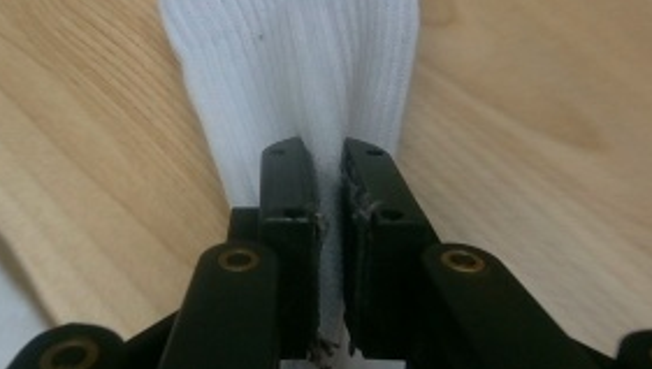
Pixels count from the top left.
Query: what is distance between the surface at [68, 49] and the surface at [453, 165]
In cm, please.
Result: 11.0 cm
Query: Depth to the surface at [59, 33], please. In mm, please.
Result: 133 mm
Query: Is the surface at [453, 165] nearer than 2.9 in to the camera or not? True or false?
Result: false
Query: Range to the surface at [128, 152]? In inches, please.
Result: 5.1 in
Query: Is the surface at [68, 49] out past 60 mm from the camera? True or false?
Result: true
